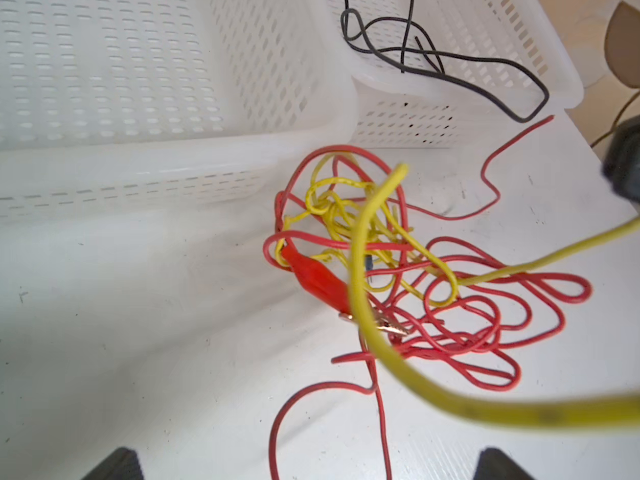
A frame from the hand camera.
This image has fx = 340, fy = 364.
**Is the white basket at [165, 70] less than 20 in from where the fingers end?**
Yes.

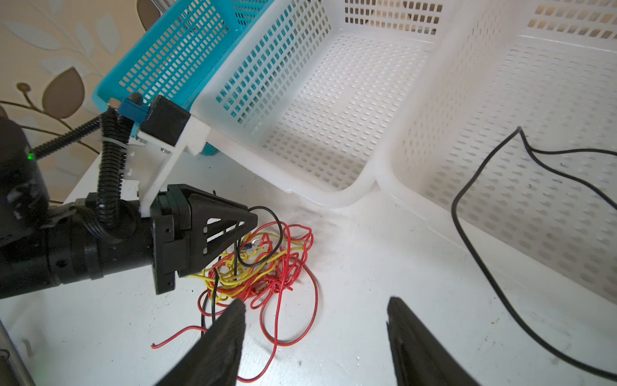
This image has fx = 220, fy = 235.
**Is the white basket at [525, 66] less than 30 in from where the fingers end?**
Yes.

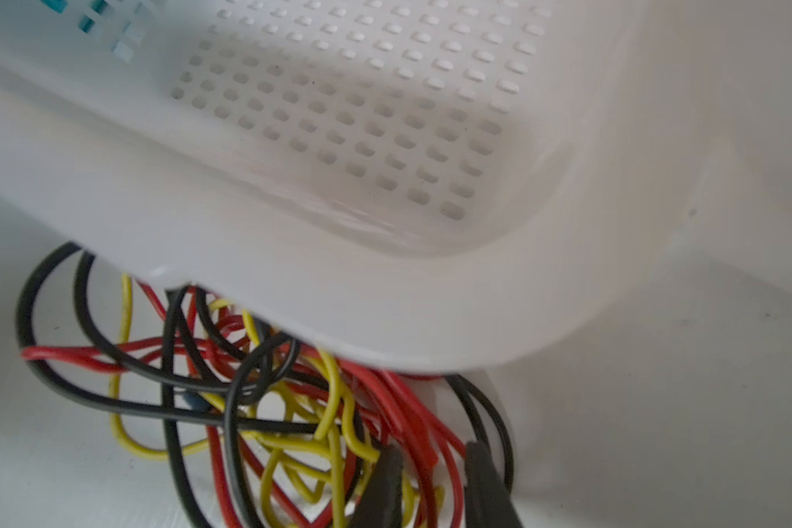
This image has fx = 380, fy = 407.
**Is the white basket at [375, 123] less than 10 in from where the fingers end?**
Yes.

